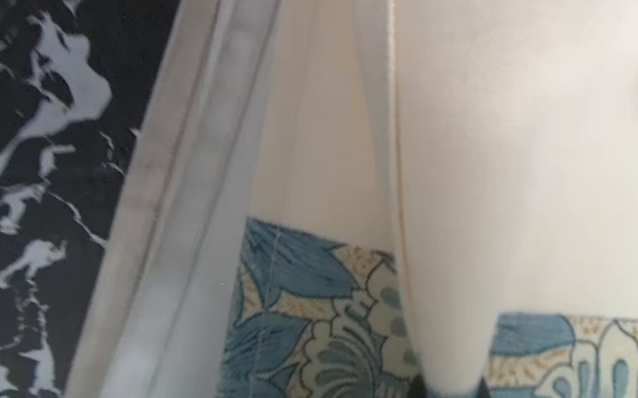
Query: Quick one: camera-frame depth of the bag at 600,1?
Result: 0.084 metres
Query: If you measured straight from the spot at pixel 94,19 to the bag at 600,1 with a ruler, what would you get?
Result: 0.191 metres
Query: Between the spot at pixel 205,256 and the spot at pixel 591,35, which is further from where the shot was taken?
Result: the spot at pixel 205,256
